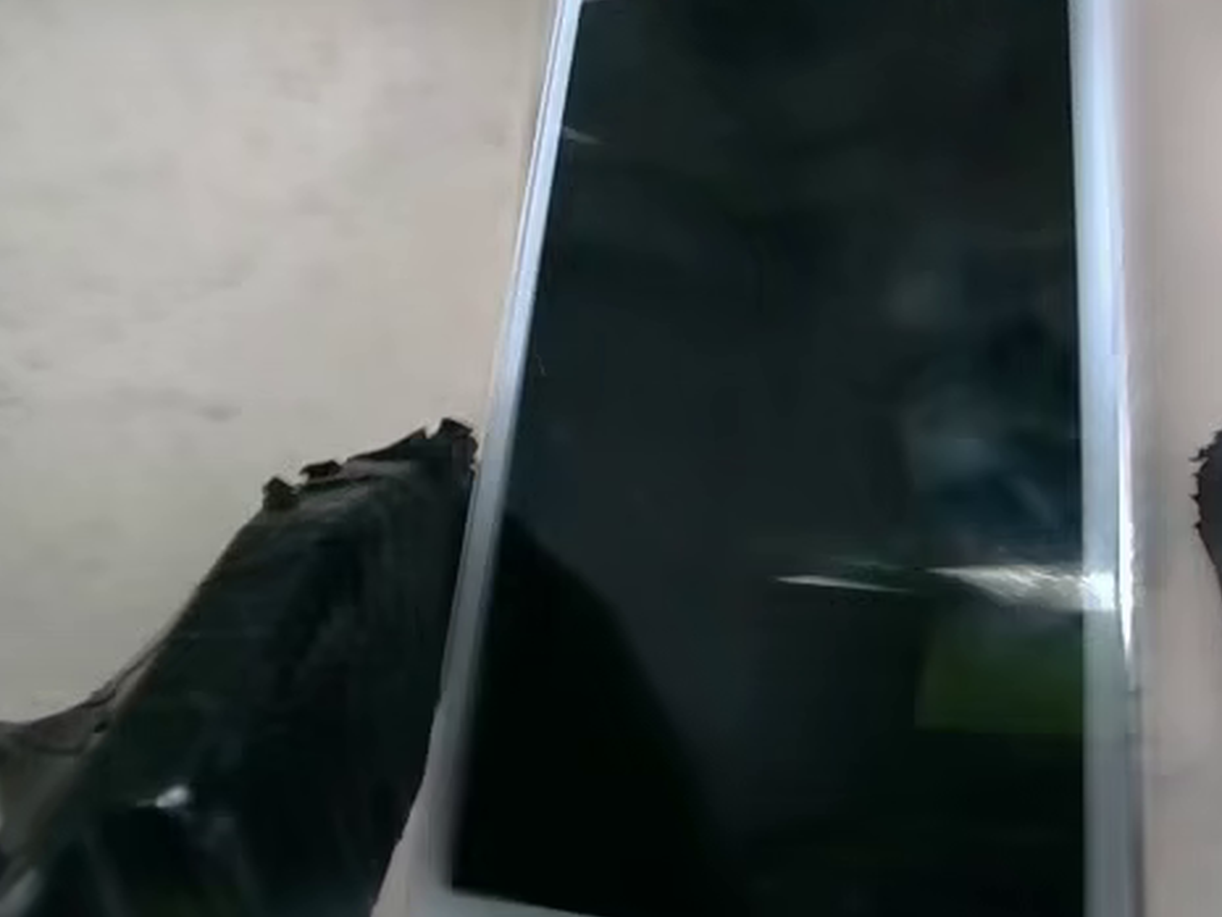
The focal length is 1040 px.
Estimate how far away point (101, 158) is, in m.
0.115
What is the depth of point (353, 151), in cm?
11.5
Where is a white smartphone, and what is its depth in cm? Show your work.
Location: (810, 450)
Edges: (495, 396), (1128, 396)
Size in the image = 1128 − 495 = 633 px
Physical size ≈ 5.6 cm
Distance from the camera = focal length × physical size ÷ size in the image = 1040 × 5.6 ÷ 633 = 9.2 cm
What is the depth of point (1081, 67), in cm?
9.3
